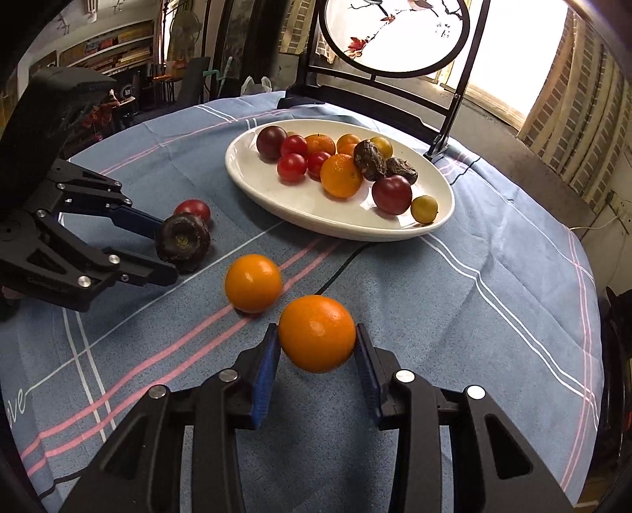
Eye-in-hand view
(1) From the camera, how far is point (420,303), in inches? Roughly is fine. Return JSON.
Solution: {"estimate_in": 7}
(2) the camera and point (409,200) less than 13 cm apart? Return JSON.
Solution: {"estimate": false}
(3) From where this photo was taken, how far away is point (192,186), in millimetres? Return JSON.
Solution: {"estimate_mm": 225}
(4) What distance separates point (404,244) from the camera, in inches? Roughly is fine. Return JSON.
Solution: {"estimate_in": 8}
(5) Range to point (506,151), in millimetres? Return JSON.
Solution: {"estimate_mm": 705}
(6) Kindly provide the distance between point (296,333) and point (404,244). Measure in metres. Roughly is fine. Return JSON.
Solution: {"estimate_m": 0.15}
